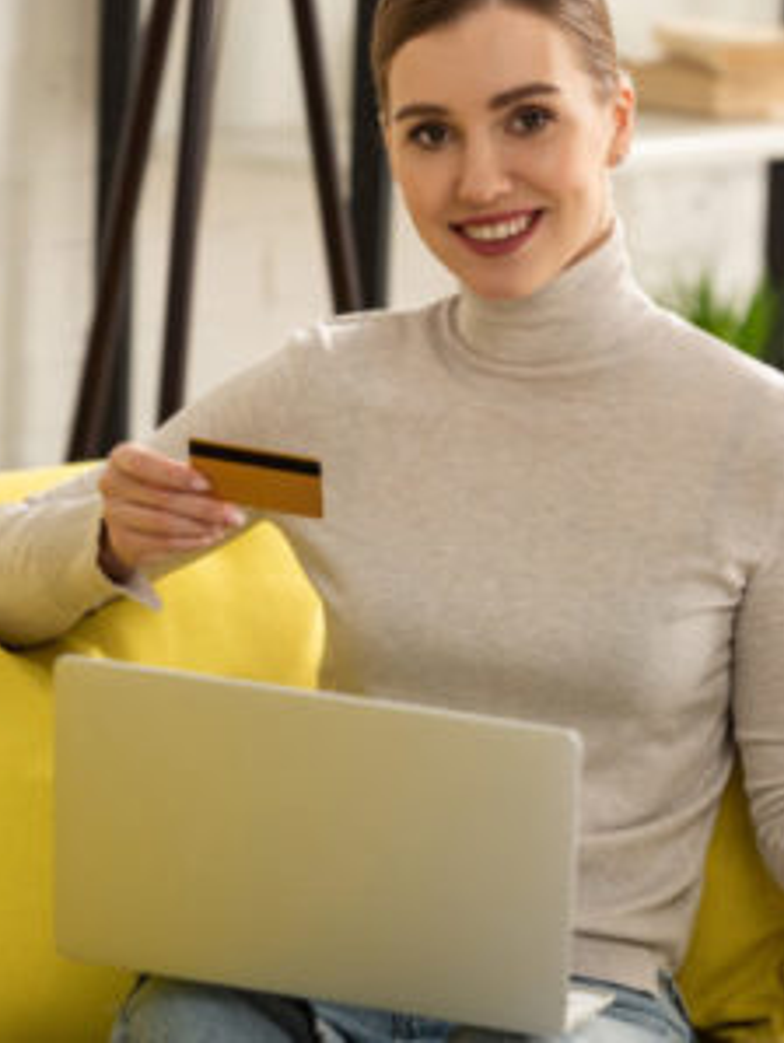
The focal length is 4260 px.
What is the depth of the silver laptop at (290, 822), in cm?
250.4
